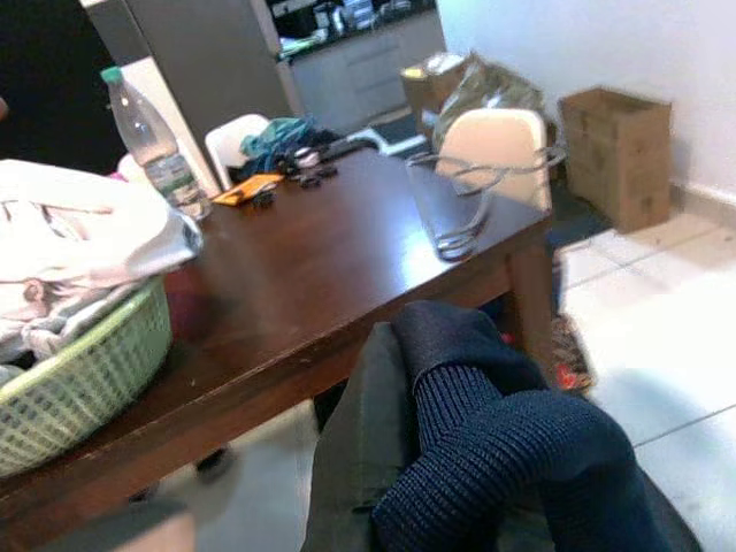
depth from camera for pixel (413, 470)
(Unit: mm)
Pixel (413, 470) sits about 62 millimeters away.
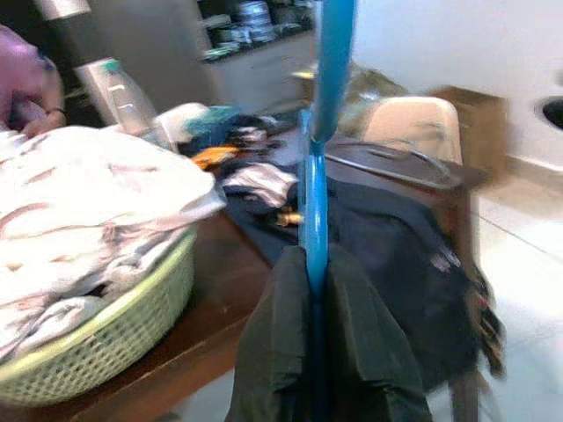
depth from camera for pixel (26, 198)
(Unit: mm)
Pixel (26, 198) sits about 347 millimeters away.
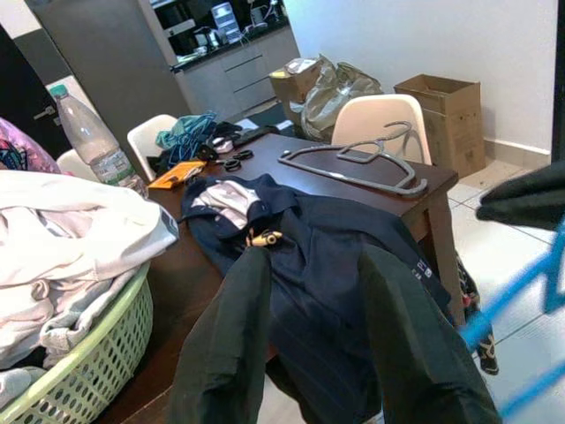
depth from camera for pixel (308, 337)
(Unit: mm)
Pixel (308, 337) sits about 383 millimeters away.
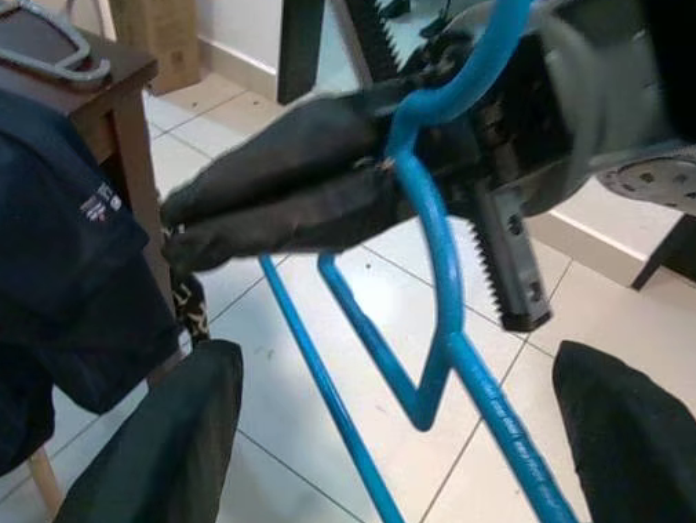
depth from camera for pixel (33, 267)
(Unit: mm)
Pixel (33, 267) sits about 373 millimeters away.
